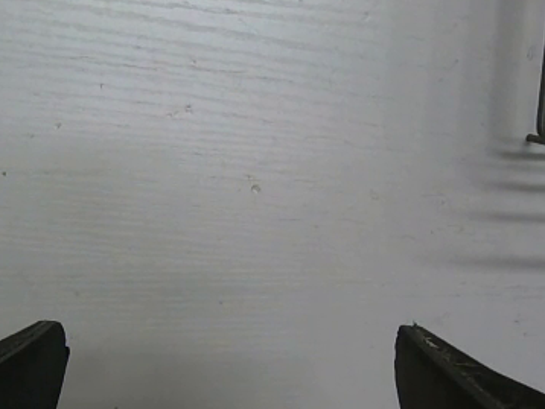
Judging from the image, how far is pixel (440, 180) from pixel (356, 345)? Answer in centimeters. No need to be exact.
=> About 8 cm
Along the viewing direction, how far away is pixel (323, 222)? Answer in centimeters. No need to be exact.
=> About 26 cm
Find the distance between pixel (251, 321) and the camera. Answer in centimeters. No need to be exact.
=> About 26 cm
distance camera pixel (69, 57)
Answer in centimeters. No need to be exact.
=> About 23 cm
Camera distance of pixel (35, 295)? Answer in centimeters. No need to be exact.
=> About 23 cm
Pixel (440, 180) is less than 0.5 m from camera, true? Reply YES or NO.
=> YES
